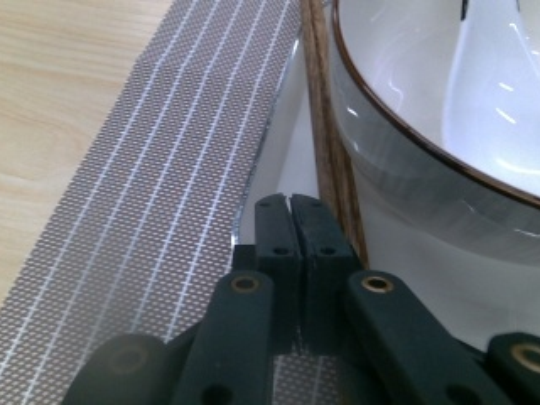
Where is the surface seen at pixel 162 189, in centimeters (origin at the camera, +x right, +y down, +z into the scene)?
(-4.4, -0.5, 14.8)

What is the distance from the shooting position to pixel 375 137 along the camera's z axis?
8.6 cm

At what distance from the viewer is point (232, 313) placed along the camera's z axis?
0.062 meters

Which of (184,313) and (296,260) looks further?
(184,313)

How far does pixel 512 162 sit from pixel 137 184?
13.6cm

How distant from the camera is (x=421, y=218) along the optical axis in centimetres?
9.8

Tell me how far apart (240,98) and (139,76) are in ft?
0.173

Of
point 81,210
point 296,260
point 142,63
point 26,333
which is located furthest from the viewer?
point 142,63

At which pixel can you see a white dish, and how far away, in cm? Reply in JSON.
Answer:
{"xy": [439, 296], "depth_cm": 12.6}

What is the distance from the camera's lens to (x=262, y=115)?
0.164 metres

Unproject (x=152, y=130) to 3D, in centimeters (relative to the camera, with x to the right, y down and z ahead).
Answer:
(-5.3, -3.2, 16.2)

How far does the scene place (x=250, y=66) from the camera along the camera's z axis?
0.177m

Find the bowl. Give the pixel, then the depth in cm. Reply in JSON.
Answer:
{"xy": [422, 178], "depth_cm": 8.1}

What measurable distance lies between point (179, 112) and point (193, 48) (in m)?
0.042

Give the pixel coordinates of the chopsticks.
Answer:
[326,108]

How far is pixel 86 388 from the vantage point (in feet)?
0.162

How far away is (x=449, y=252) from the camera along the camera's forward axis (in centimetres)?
13.2

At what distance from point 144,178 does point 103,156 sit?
23mm

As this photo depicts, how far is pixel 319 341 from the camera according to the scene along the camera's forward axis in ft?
0.263

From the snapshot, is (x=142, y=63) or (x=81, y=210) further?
(x=142, y=63)
